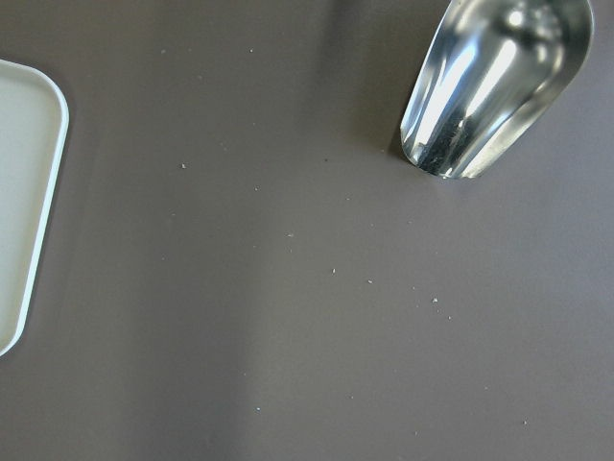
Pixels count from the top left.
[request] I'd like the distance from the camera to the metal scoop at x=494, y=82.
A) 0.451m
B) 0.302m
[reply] B)
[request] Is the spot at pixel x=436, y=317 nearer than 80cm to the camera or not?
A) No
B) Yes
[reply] B)
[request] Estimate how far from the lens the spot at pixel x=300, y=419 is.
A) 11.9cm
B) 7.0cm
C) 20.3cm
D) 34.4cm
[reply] D)
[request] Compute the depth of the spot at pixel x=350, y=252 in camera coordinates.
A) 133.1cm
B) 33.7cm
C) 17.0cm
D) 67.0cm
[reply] B)
